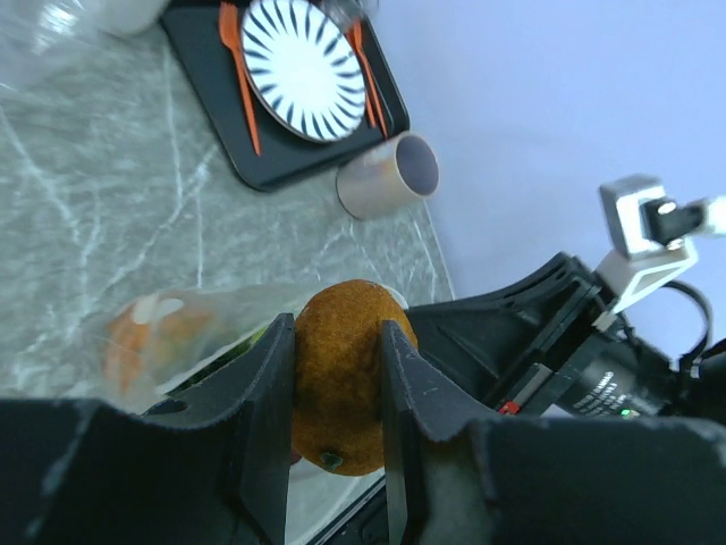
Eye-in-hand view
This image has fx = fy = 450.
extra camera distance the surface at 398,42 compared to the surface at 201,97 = 25.0 centimeters.
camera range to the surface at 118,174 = 42.6 centimeters.
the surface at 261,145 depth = 53.9 centimeters.
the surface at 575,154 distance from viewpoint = 61.2 centimeters.
